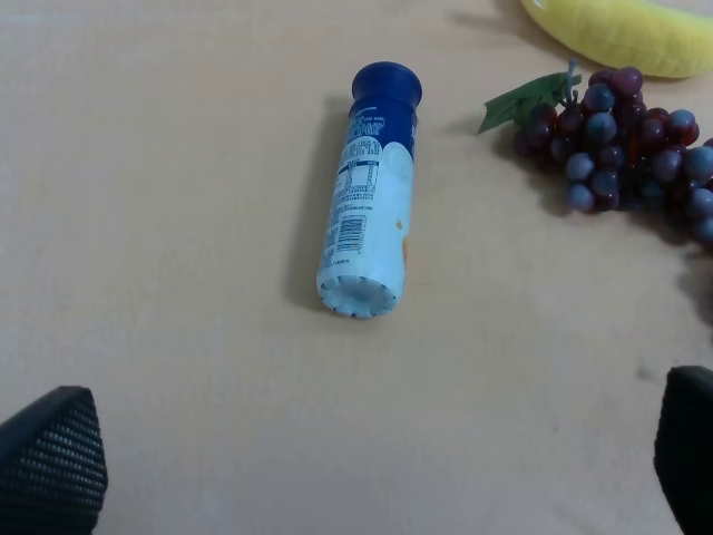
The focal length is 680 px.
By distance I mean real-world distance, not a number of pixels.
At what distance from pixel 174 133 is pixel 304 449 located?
0.801 feet

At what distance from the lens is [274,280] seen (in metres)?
0.416

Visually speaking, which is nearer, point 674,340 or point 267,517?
point 267,517

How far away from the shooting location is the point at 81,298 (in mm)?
404

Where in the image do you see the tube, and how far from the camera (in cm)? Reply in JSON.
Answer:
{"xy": [368, 213], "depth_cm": 38.6}

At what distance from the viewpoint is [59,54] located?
0.513 m

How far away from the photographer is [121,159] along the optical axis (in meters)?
0.461

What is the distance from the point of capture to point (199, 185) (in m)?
0.453

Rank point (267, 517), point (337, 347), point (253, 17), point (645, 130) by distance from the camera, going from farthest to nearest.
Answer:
1. point (253, 17)
2. point (645, 130)
3. point (337, 347)
4. point (267, 517)

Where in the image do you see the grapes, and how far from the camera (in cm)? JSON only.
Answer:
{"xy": [624, 138], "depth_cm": 43.1}

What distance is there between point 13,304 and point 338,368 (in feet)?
0.630

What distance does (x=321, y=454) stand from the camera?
0.361m

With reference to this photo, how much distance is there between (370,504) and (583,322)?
0.168 m

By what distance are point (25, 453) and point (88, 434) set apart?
19 millimetres

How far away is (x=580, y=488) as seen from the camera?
14.07 inches

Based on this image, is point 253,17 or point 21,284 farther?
point 253,17

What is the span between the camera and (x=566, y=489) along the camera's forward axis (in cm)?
35.7

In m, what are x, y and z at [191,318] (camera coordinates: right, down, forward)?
(-0.099, 0.029, 0.400)

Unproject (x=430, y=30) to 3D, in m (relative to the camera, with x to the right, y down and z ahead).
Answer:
(0.057, -0.191, 0.547)
